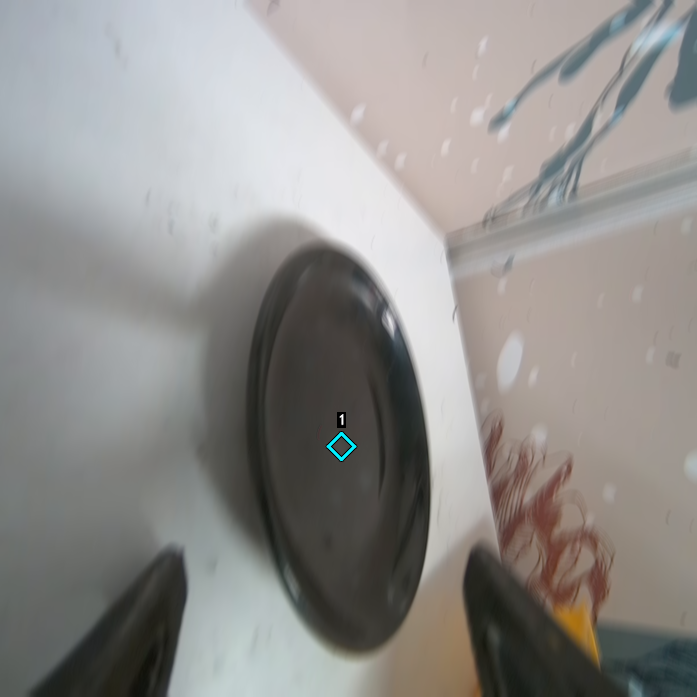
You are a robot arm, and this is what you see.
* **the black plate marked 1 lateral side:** right
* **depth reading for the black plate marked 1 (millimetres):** 175
